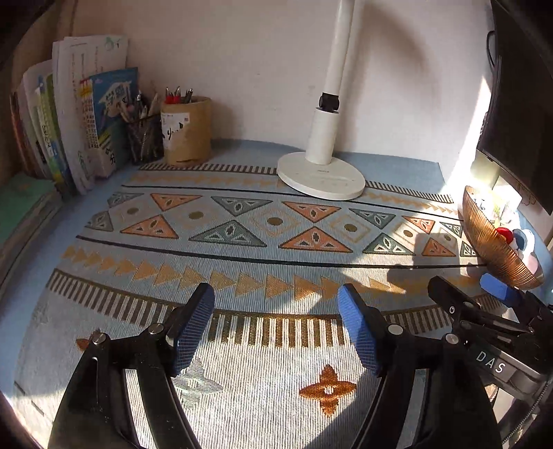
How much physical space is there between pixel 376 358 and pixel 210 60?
46.9 centimetres

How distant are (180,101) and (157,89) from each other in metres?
0.136

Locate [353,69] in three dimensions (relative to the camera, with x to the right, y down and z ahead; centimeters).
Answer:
(15.3, -30.9, 30.0)

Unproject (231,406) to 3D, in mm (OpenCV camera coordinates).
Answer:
(-29, 121, 106)

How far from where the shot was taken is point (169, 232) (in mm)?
224

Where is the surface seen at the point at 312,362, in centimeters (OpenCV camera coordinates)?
(2.9, 10.1, 13.7)

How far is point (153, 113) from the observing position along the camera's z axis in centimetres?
31.8

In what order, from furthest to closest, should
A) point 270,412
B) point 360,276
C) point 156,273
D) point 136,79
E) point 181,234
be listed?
1. point 136,79
2. point 181,234
3. point 360,276
4. point 156,273
5. point 270,412

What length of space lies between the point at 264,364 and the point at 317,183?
0.253 meters

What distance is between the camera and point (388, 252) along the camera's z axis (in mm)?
235

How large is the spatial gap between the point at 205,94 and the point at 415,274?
467 mm

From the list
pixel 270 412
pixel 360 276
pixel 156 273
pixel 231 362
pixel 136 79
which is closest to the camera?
pixel 270 412

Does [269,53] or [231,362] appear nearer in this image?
[231,362]

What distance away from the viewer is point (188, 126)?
298mm

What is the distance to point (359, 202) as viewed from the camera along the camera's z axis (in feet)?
1.023

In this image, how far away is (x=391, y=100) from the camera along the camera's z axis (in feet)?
1.085

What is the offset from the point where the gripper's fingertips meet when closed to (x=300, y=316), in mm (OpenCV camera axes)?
(23, 38, 37)

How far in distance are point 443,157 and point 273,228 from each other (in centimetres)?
49.6

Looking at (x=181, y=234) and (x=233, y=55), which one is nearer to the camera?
(x=181, y=234)

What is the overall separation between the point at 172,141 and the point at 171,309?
27.9 centimetres

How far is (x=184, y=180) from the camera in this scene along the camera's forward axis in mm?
313

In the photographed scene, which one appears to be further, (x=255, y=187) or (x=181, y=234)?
(x=255, y=187)

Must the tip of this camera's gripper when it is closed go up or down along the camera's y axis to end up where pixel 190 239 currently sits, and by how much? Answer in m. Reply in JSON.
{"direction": "up", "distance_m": 0.025}

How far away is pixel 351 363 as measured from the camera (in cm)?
13.6

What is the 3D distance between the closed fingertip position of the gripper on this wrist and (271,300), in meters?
0.054

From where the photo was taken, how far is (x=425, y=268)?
21.9cm

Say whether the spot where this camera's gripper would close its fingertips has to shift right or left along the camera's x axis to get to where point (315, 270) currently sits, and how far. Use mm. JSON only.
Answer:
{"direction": "right", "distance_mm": 42}
